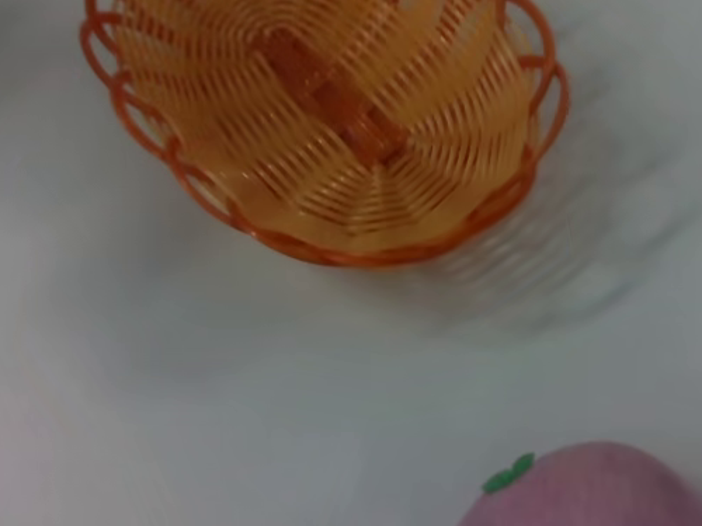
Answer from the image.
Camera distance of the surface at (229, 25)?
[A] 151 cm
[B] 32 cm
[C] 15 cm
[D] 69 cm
[B] 32 cm

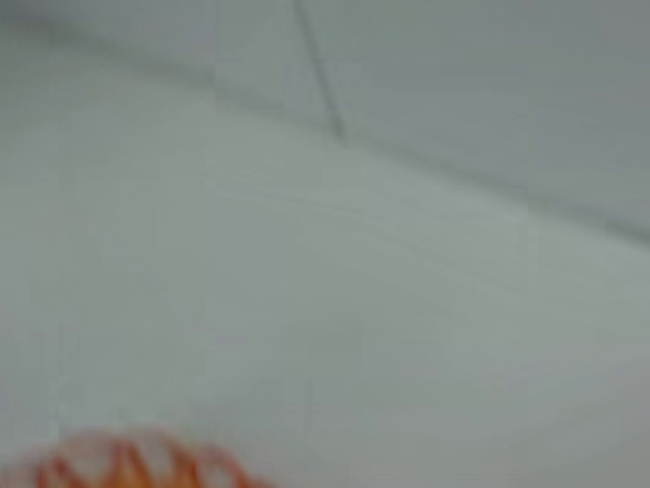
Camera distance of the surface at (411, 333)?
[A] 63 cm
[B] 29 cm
[A] 63 cm

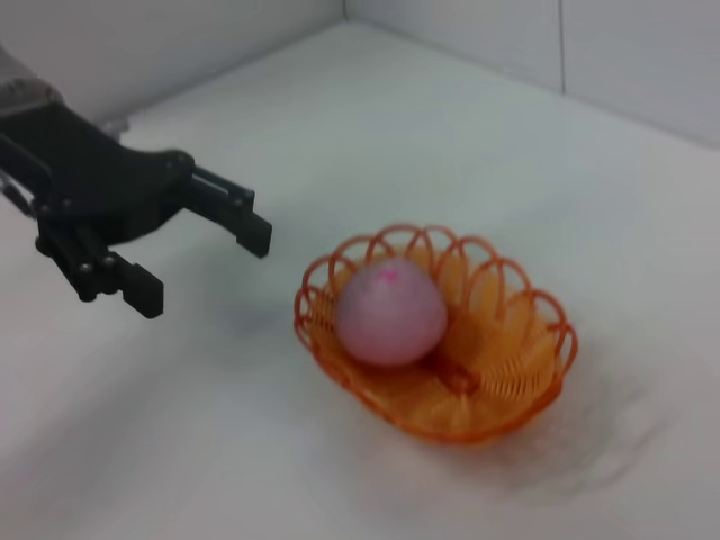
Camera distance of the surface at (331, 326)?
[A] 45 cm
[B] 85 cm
[A] 45 cm

